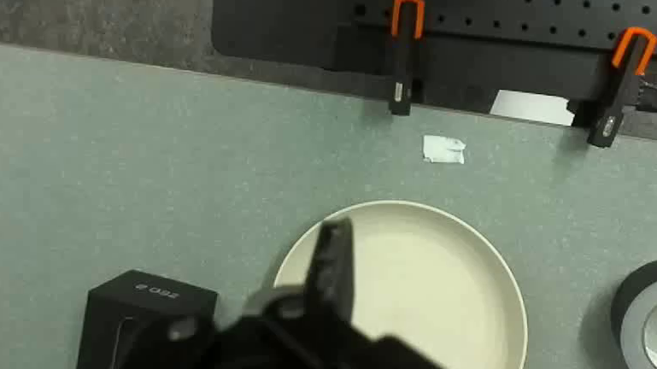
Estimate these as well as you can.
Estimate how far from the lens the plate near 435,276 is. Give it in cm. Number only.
62.2
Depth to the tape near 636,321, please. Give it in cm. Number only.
53.4
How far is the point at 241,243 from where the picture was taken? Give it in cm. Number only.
68.1
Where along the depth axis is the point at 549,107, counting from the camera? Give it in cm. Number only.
60.6
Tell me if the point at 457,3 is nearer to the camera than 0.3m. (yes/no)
No
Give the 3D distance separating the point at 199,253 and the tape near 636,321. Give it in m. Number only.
0.443
